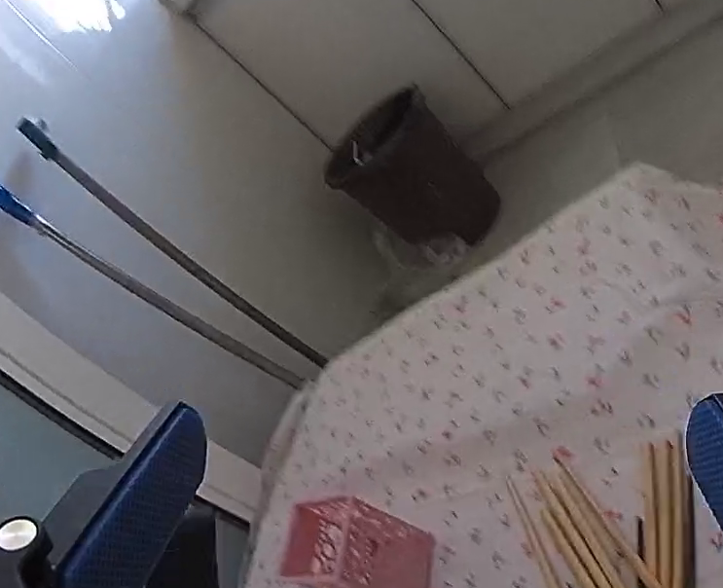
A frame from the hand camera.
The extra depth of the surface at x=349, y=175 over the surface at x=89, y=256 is 34 cm.
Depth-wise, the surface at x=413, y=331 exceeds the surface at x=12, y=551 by 63 cm.
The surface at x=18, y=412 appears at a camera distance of 59 cm.
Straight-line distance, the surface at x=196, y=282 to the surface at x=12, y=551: 94 cm.
